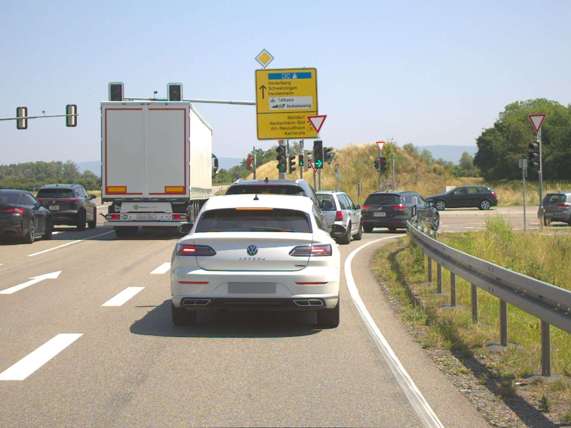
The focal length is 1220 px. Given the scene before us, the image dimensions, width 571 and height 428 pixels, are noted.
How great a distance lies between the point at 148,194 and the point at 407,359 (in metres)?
24.9

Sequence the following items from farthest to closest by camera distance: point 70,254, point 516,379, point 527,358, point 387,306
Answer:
1. point 70,254
2. point 387,306
3. point 527,358
4. point 516,379

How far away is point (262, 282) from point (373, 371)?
2.44 meters

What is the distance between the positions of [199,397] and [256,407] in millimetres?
576

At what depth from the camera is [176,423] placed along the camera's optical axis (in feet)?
26.0

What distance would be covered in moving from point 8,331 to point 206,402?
4.94 m

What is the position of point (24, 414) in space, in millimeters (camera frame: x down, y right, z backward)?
(1332, -1741, -8150)

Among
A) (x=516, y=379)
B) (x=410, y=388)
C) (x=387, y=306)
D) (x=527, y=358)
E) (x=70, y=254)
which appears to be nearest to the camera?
(x=410, y=388)

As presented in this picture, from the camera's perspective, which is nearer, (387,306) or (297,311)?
(297,311)

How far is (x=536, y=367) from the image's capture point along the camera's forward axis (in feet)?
34.6

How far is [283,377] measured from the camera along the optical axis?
978cm

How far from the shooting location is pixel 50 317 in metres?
14.4

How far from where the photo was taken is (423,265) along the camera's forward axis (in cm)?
2402

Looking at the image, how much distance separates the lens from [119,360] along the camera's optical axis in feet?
35.3

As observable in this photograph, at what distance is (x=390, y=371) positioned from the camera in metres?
10.2

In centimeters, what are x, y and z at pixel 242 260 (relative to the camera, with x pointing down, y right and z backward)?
(47, -44, -1239)

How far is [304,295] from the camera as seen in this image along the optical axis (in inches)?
484

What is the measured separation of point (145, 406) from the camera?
28.1 ft

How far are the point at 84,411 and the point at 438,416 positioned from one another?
2.41 metres

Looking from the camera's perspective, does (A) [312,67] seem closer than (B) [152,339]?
No

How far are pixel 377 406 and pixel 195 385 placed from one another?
5.01 feet

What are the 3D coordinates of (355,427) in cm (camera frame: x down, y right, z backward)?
(136, 45, -786)

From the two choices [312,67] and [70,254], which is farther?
[312,67]
